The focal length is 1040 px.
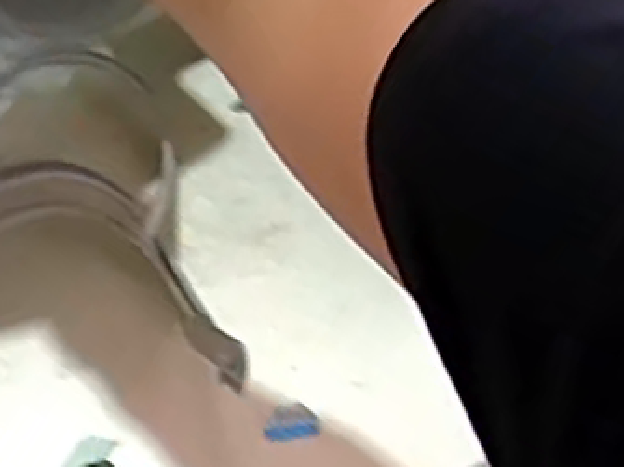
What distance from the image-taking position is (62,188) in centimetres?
64.9

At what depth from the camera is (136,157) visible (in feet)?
2.463

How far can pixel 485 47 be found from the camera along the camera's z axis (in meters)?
0.250

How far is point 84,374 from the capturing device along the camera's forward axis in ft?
2.031

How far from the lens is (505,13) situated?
250 millimetres
